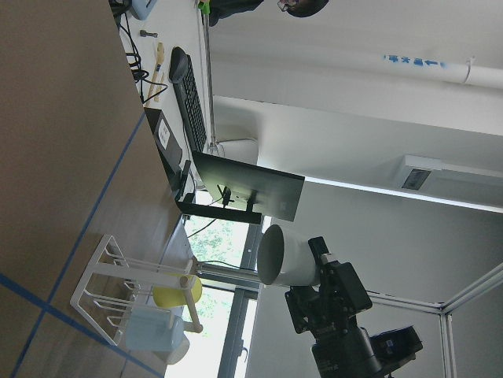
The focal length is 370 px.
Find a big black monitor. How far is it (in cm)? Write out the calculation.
Position in the image: (254, 189)
Endpoints: (204, 183), (297, 205)
Size in the image = √((297 − 204)² + (205 − 183)²) = 96 px
Real size ≈ 30.9 cm
Depth = focal length × real size / size in the image = 370 × 30.9 / 96 = 119.1 cm
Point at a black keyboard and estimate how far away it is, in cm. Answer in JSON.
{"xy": [182, 79], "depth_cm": 117.0}
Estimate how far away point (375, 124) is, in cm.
230.6
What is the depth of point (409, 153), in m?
2.473
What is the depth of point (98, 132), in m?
0.584
